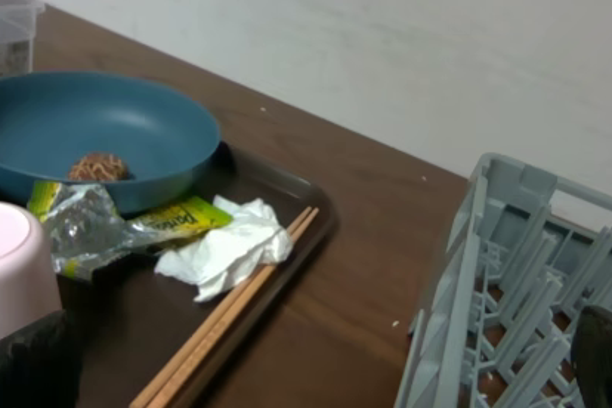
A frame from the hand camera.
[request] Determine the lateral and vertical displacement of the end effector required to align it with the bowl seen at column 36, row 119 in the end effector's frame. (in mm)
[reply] It's 268 mm left and 61 mm down.
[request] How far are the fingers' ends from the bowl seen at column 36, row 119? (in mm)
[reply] I estimate 436 mm.
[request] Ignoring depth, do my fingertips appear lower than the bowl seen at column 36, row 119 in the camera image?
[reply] Yes.
